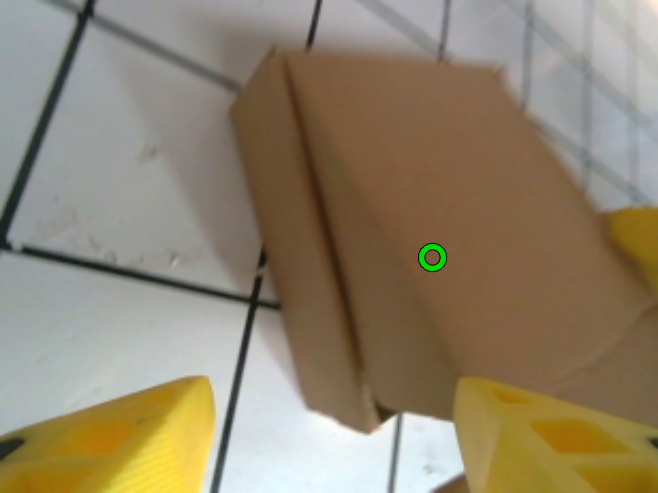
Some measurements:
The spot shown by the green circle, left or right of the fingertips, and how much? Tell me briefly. Estimate: 35 mm to the right.
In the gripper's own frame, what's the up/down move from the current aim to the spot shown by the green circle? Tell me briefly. Just 6 mm up.
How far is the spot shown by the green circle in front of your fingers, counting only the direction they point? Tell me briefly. Looks like 58 mm.
